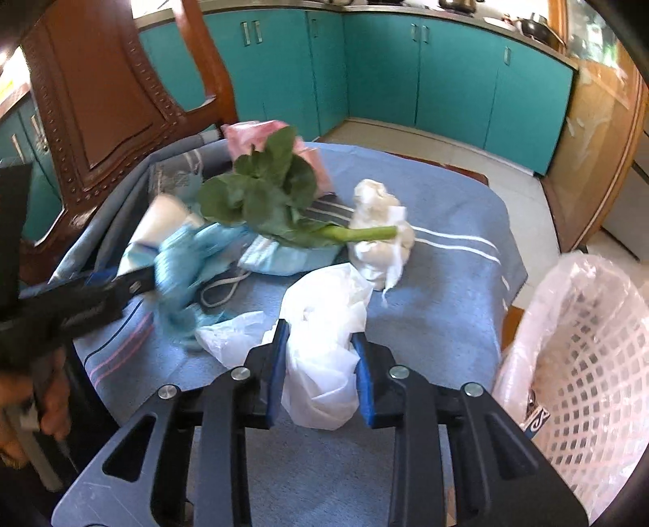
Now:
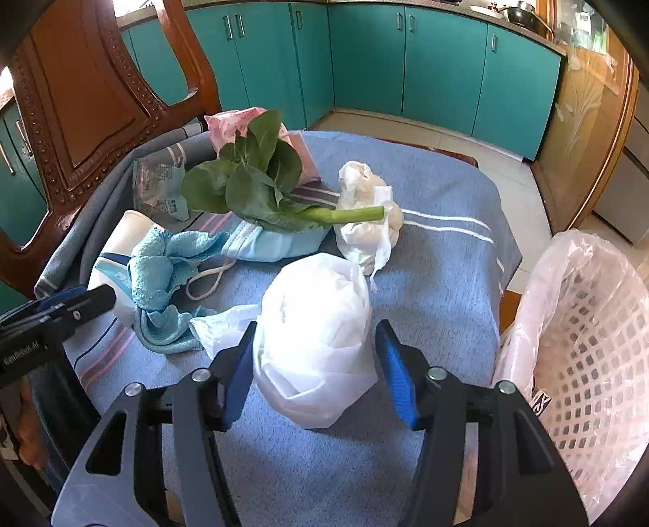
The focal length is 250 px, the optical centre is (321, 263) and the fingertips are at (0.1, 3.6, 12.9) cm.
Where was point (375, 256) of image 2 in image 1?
[386, 273]
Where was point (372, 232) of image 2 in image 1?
[385, 251]
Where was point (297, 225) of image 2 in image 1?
[313, 242]
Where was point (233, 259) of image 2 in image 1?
[248, 271]
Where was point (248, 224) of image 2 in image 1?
[264, 239]
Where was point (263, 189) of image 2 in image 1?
[280, 208]
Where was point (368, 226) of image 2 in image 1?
[381, 245]
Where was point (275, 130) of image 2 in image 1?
[291, 145]
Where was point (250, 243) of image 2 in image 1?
[267, 258]
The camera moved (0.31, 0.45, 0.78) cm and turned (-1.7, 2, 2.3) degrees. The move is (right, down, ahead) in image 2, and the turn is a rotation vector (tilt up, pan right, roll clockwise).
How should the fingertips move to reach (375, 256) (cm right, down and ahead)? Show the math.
Same point in image 1: (386, 273)
Lens distortion: small
Without the rotation = (386, 273) rotated by (1.7, -2, -2.3) degrees = (377, 263)
Parallax in y = 263 - 256 = 7 px, too small to triangulate
Depth by eye ≈ 15.2 cm
Right of the camera = (x - centre x) · depth / focal length = (375 - 321) · 15.2 / 250 = 3.3 cm
Down from the camera = (y - centre y) · depth / focal length = (256 - 263) · 15.2 / 250 = -0.4 cm
Offset = (right, down, depth) - fingertips = (3.3, -0.4, 15.2) - (0.1, 3.6, 12.9) = (3.2, -4.0, 2.3) cm
Would closing now pinch that exact spot? no
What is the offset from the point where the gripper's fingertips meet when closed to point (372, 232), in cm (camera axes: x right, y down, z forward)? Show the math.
Same point in image 1: (385, 251)
Lens distortion: small
Without the rotation = (385, 251) rotated by (1.7, -2, -2.3) degrees = (375, 241)
Parallax in y = 241 - 232 = 9 px, too small to triangulate
Depth by eye ≈ 14.6 cm
Right of the camera = (x - centre x) · depth / focal length = (372 - 321) · 14.6 / 250 = 3.0 cm
Down from the camera = (y - centre y) · depth / focal length = (232 - 263) · 14.6 / 250 = -1.8 cm
Offset = (right, down, depth) - fingertips = (3.0, -1.8, 14.6) - (0.1, 3.6, 12.9) = (2.9, -5.4, 1.7) cm
Would closing now pinch that exact spot? no
